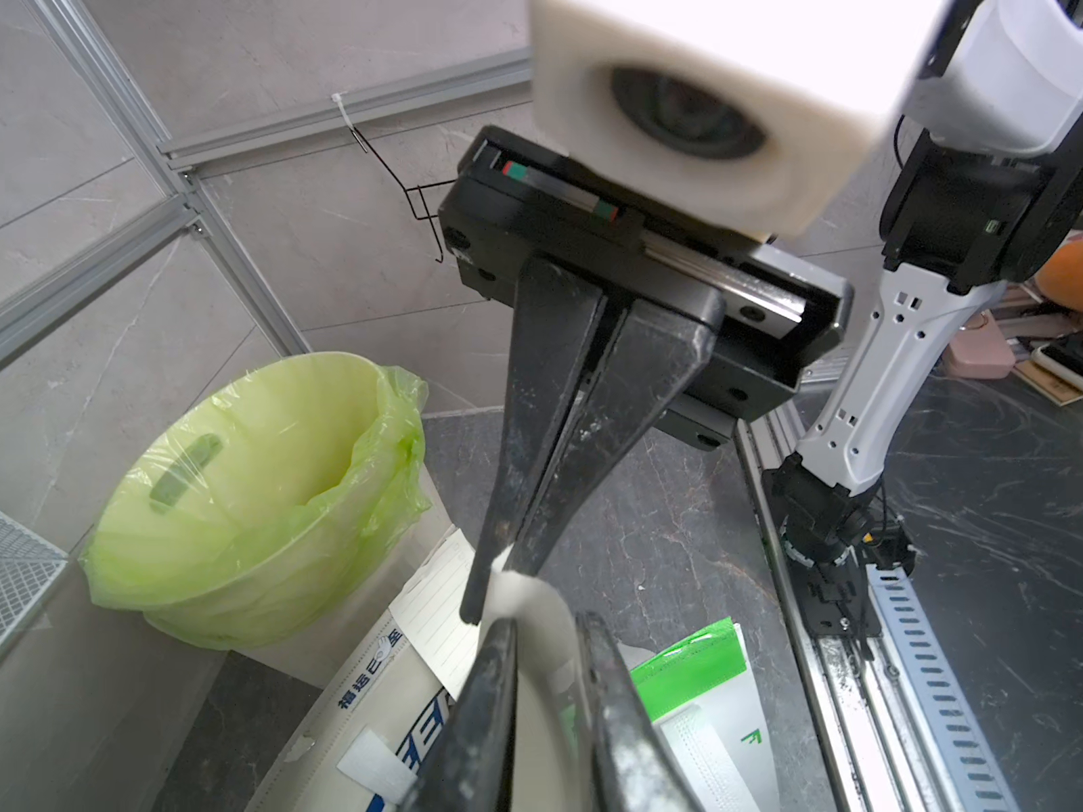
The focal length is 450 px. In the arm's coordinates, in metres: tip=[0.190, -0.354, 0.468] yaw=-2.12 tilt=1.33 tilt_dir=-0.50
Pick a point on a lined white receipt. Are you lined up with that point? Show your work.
Lined white receipt: at (426, 607)
Spot straight below the gripper: (545, 645)
Error right in the image ≈ -0.133 m
Error up in the image ≈ 0.111 m
Image right, in the arm's axes = (cos(yaw), sin(yaw)) = (cos(-2.12), sin(-2.12)) = (-0.522, -0.853)
Image up, in the arm's axes = (-sin(yaw), cos(yaw)) = (0.853, -0.522)
Move = error right × image right + error up × image up = -0.133 × (-0.522, -0.853) + 0.111 × (0.853, -0.522) = (0.164, 0.056) m
Target = tip + move = (0.190, -0.354) + (0.164, 0.056) = (0.354, -0.298) m
Distance to move = √(0.164² + 0.056²) = 0.173 m
Lined up (within 0.02 m)? 0.173 ≥ 0.02, so no
